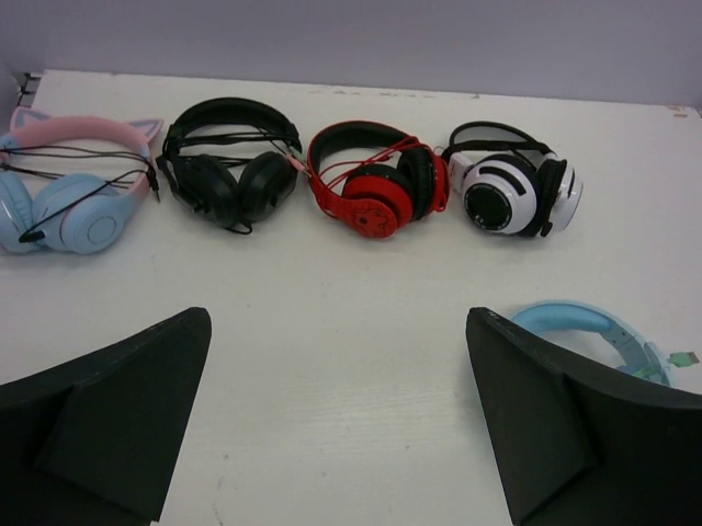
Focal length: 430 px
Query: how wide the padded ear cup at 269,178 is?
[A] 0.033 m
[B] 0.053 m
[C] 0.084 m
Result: [B] 0.053 m
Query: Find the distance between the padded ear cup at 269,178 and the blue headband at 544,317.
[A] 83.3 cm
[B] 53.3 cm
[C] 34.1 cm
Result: [C] 34.1 cm
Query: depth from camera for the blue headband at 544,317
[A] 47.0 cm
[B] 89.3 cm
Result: [A] 47.0 cm
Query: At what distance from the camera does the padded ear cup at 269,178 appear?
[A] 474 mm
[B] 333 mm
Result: [A] 474 mm
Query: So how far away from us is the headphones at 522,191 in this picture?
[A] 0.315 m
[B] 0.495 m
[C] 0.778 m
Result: [B] 0.495 m
